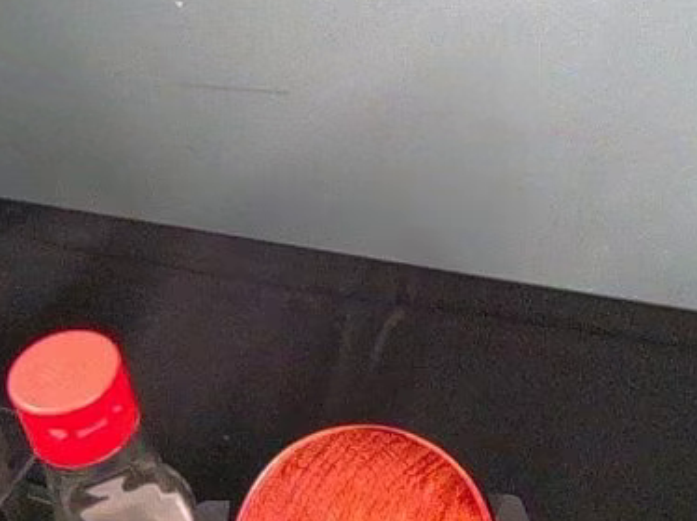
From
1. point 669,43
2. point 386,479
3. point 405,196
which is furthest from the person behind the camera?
point 405,196

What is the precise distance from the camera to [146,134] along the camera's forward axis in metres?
0.847

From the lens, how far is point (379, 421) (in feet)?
1.276

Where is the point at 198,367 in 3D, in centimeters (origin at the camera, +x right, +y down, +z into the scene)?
(-8.6, 6.1, 41.7)

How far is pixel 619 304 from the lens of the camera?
450 millimetres

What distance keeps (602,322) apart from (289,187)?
18.78 inches

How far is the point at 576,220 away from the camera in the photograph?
0.787m

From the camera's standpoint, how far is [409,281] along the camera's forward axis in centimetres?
47.1

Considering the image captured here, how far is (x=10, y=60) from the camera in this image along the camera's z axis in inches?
32.47

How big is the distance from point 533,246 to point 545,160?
0.113m

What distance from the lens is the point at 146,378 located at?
41.2cm

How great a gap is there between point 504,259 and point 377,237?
0.147 m

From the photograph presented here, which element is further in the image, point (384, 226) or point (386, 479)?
point (384, 226)

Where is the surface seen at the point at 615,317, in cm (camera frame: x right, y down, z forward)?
(15.8, 3.4, 44.3)

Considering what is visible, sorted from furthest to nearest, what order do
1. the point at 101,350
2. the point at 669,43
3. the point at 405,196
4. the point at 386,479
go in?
the point at 405,196
the point at 669,43
the point at 101,350
the point at 386,479

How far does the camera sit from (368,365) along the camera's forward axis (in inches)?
16.42

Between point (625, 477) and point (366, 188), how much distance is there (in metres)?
0.507

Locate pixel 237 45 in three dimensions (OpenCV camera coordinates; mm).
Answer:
(-114, -220, 744)

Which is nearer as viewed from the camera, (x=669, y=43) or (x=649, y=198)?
(x=669, y=43)

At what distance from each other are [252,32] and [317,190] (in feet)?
0.640

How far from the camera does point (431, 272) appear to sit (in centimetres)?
47.7

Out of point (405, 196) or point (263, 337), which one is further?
point (405, 196)

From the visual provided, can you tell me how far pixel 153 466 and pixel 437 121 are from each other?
0.590 m
